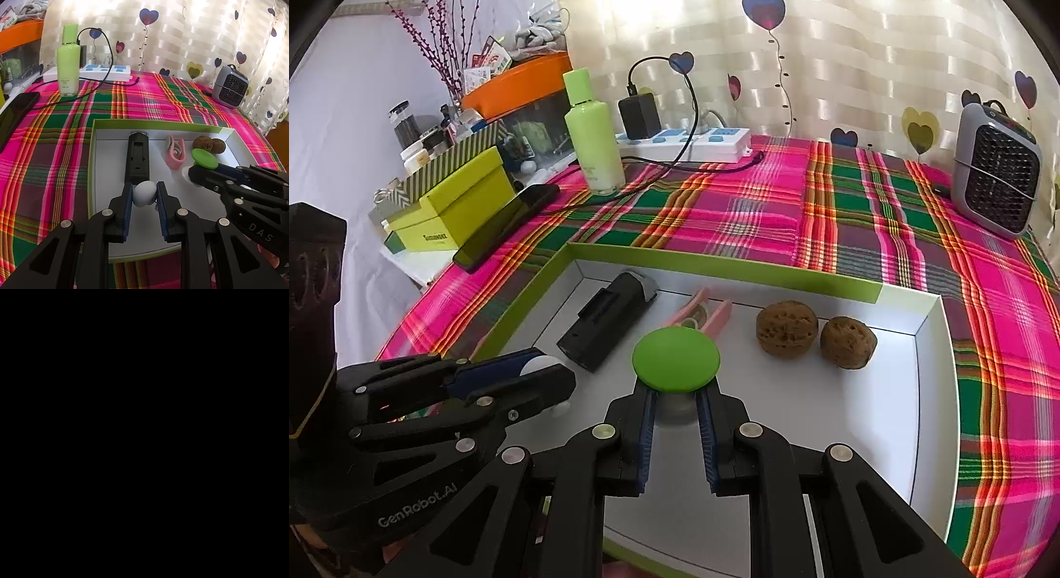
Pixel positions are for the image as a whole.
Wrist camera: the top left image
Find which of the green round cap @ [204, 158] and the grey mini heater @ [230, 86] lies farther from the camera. grey mini heater
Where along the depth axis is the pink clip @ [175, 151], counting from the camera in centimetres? 16.9
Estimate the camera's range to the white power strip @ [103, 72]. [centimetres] 30.2
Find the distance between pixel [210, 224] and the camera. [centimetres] 6.5
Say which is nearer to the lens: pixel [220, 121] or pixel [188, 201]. pixel [188, 201]
